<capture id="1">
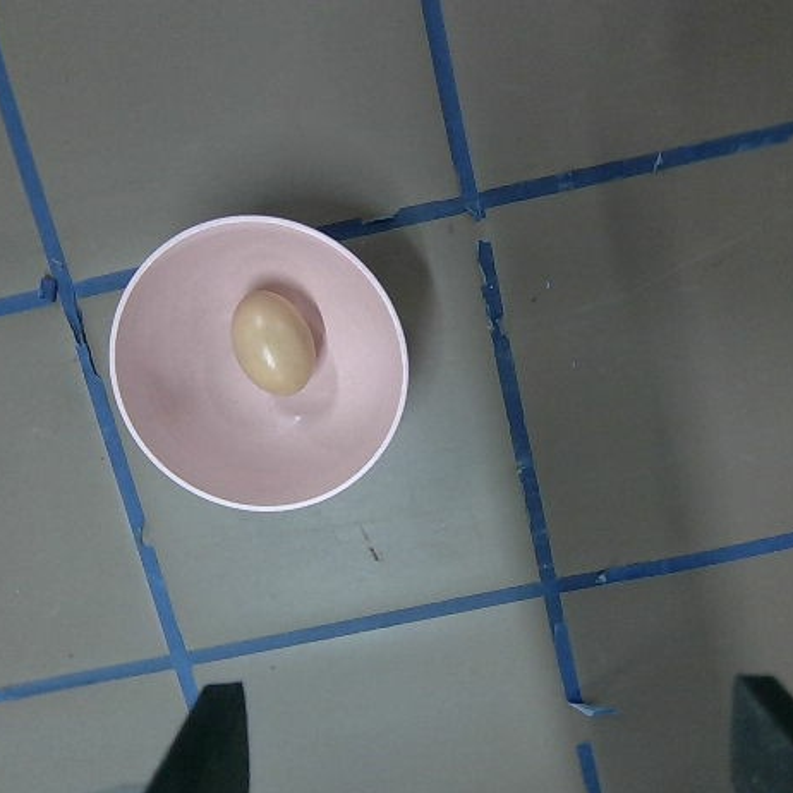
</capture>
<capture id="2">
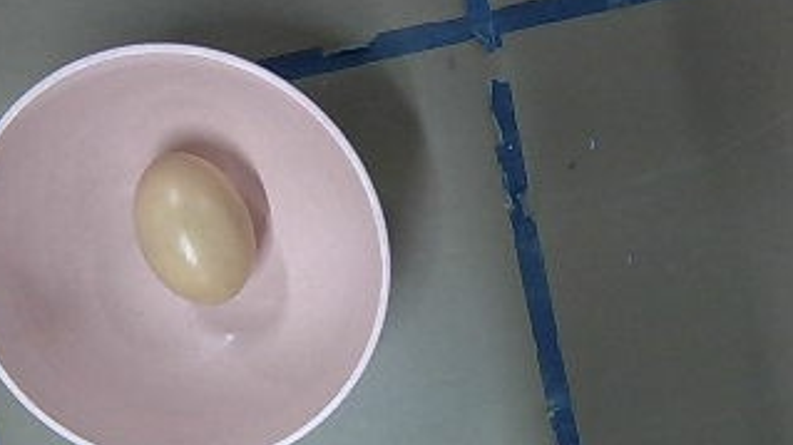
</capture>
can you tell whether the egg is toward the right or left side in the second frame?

Left

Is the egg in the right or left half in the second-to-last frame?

Left

